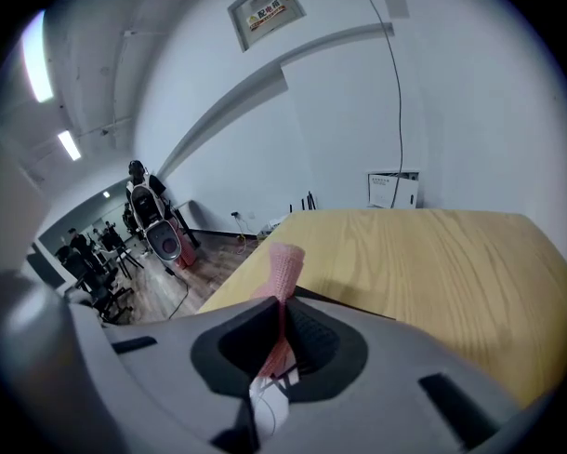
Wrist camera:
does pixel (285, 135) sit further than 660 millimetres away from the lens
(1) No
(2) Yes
(2) Yes
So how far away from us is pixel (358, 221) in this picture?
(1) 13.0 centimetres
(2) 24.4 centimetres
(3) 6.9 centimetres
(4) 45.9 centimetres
(2) 24.4 centimetres
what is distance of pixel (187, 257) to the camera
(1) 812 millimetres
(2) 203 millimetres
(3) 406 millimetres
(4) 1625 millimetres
(4) 1625 millimetres
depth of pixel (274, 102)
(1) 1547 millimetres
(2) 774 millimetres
(2) 774 millimetres
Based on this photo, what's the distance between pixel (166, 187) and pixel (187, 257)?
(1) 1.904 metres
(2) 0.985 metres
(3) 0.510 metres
(1) 1.904 metres
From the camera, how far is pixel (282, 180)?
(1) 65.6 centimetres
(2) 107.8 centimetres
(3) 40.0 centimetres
(2) 107.8 centimetres
